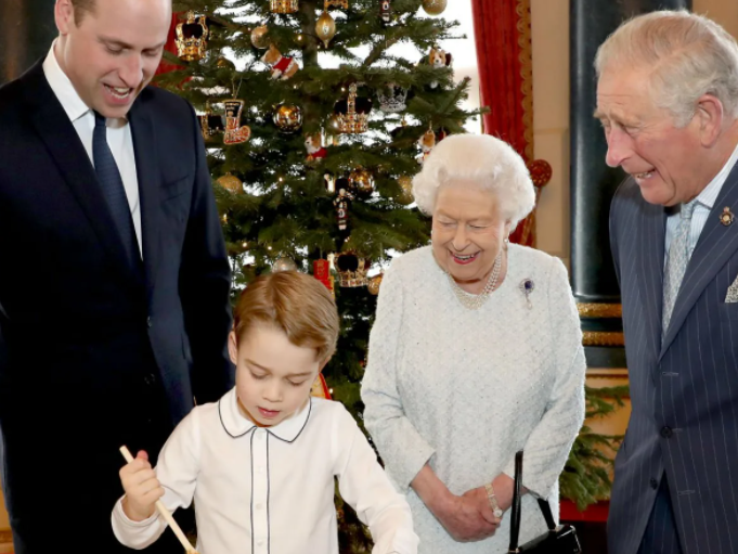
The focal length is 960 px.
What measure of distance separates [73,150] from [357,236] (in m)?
1.64

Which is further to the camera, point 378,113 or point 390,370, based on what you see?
point 378,113

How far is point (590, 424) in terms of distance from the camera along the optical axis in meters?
4.71

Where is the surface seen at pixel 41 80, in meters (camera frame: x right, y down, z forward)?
(-0.63, -0.38, 1.87)

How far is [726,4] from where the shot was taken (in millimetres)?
5472

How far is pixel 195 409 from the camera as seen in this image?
1.78 meters

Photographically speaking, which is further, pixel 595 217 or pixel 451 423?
pixel 595 217

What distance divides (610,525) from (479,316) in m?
0.58

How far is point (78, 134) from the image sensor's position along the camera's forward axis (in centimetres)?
187

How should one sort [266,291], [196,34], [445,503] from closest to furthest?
[266,291] → [445,503] → [196,34]

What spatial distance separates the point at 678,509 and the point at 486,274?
2.42 ft

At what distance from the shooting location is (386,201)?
3643 millimetres

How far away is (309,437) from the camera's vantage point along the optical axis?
1.74 meters

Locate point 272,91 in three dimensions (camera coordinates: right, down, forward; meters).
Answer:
(-0.35, -0.67, 3.50)

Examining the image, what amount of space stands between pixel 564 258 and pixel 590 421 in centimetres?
172

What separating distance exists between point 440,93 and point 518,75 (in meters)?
2.17

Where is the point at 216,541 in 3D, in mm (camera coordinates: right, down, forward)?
(-278, 480, 1729)

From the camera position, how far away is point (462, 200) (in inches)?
84.7

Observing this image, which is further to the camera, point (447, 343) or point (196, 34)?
point (196, 34)

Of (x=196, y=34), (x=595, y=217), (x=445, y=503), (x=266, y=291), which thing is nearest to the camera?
(x=266, y=291)

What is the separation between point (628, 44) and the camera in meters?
1.69

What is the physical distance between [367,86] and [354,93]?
72mm

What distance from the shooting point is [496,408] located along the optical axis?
2.24m
